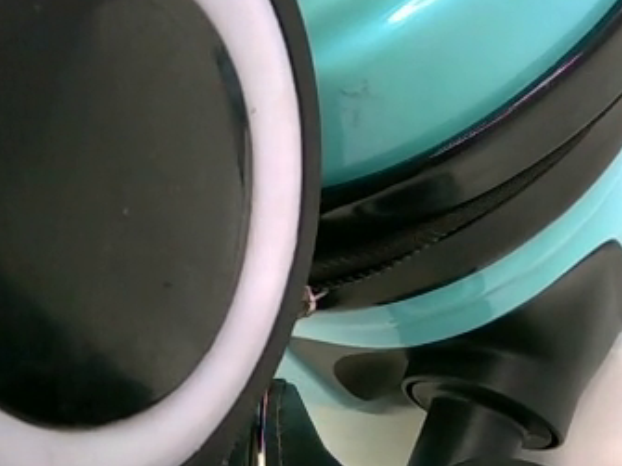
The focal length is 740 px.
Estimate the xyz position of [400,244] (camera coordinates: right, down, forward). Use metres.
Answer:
(0.021, 0.003, 0.174)

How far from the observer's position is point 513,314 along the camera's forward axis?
22.1 cm

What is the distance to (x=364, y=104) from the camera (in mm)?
140

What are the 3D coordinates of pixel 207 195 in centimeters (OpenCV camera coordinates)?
(-1.2, -0.4, 8.7)

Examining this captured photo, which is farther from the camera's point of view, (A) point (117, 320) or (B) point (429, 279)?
(B) point (429, 279)

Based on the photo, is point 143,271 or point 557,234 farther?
point 557,234

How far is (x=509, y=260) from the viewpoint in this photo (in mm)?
194

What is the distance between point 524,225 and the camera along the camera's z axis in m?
0.179

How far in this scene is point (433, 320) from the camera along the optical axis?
0.680 ft

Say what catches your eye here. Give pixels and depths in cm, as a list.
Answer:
- large wheel (45, 173): 6.9 cm

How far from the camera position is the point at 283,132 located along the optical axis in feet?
0.318

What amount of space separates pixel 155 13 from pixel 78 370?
0.038 meters

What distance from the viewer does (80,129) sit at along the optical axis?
0.072 m

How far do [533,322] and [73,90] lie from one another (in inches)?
7.15

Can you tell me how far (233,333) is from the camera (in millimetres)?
91

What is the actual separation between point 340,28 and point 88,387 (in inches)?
3.33

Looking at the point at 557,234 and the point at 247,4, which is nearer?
the point at 247,4

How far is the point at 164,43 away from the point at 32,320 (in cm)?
3.3
